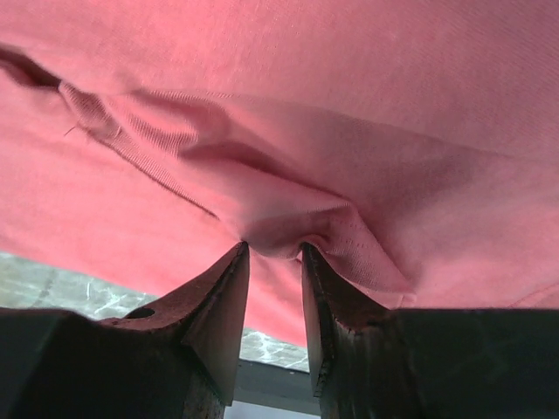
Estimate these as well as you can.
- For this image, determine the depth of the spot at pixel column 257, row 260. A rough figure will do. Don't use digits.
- Sixteen centimetres
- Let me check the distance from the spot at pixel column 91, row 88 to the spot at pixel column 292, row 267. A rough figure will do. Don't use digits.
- Eleven centimetres
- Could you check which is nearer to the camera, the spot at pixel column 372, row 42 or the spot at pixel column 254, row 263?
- The spot at pixel column 372, row 42
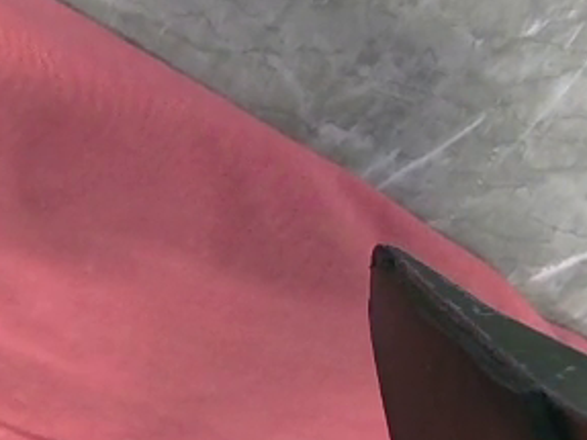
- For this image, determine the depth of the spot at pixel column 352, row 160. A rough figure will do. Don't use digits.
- Twenty centimetres
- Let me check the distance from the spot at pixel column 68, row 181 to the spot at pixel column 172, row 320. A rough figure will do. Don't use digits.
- Five centimetres
